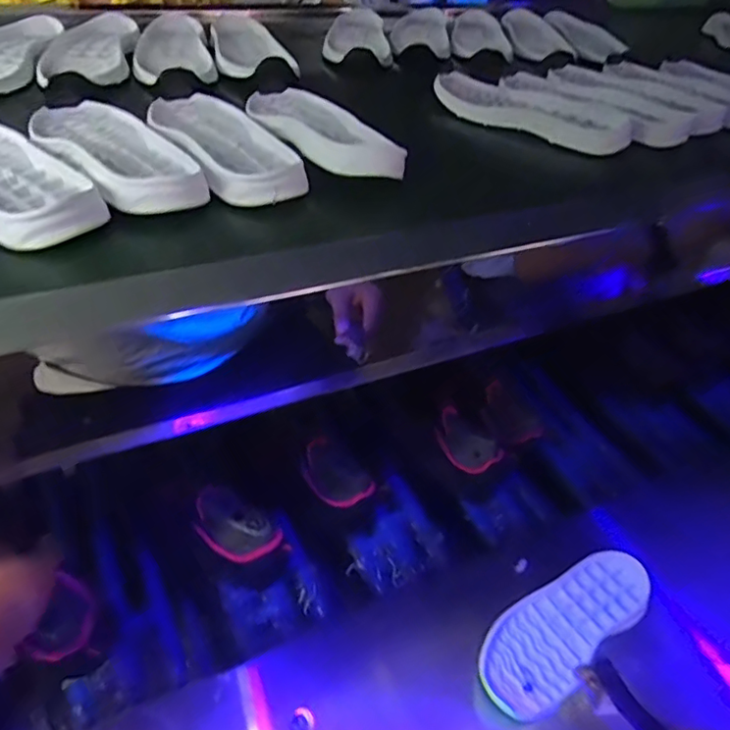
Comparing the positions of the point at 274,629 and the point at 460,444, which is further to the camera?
the point at 460,444

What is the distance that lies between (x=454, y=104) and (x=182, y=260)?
13.71 inches

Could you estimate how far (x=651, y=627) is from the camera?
3.597 ft

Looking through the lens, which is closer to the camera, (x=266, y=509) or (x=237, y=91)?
(x=237, y=91)

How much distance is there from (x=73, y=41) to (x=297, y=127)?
0.362 meters

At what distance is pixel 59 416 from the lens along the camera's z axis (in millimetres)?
978

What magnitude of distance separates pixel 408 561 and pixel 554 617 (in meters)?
0.153

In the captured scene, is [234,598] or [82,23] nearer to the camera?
[234,598]

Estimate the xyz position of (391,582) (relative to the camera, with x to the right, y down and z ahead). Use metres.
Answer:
(0.028, 0.229, 0.606)

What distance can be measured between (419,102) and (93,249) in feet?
1.696

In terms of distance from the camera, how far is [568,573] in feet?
1.874

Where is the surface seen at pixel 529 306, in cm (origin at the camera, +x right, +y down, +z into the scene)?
(28.0, -10.0, 98.2)

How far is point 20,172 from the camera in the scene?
1.261ft

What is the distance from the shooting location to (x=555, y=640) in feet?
1.720

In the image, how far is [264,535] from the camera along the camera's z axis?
1.769ft

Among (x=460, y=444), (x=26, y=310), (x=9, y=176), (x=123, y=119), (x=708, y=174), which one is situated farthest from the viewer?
(x=708, y=174)

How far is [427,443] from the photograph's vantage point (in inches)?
27.82

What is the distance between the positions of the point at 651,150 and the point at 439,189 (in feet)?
0.889

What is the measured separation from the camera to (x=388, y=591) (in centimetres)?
60.2

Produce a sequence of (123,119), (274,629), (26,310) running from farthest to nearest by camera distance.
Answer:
(274,629) > (123,119) > (26,310)

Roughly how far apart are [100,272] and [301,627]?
0.386m

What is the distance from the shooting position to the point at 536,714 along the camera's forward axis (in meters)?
0.473

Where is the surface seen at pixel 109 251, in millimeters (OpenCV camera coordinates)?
(-165, -73, 372)
